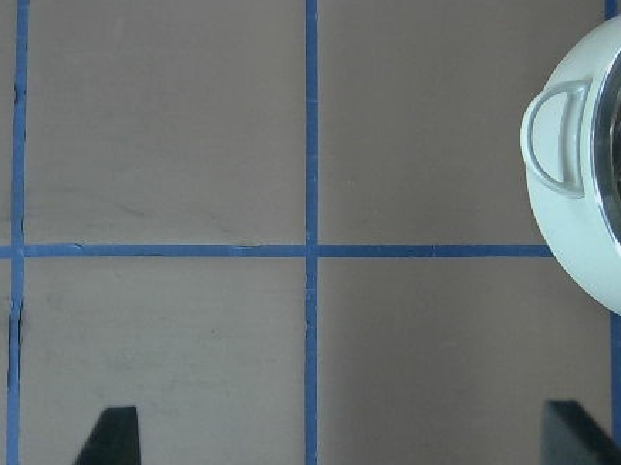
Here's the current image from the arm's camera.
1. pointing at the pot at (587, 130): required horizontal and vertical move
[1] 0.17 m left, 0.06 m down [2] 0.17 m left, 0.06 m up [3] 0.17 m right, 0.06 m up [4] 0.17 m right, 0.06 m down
[3]
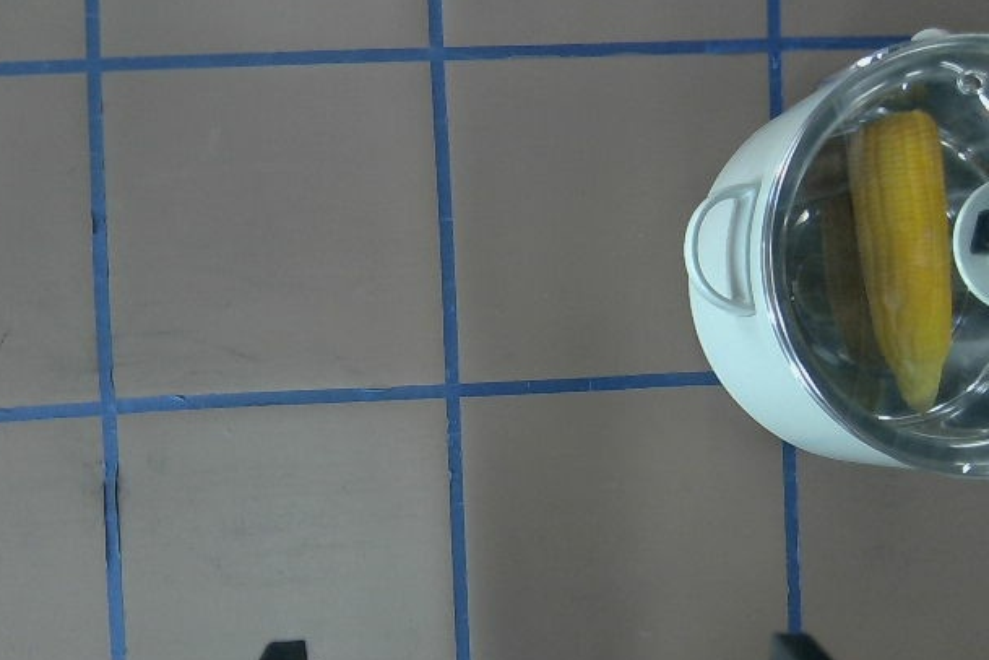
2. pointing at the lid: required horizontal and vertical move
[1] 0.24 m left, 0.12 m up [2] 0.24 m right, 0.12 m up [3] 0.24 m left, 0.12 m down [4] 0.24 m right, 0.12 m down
[2]
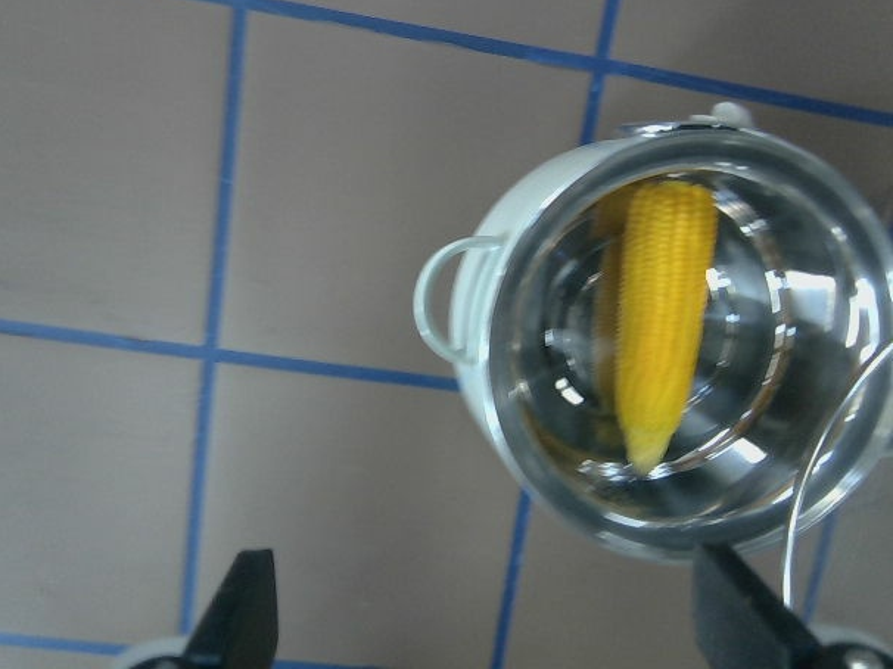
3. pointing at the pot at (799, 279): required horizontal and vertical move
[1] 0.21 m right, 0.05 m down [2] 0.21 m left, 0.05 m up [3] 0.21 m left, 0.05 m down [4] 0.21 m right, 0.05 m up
[4]
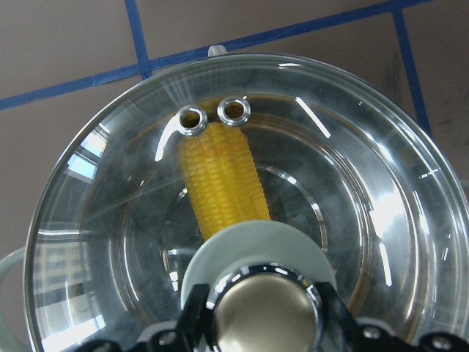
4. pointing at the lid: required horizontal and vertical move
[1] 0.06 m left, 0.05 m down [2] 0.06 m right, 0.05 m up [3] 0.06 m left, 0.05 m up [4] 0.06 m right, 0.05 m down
[2]
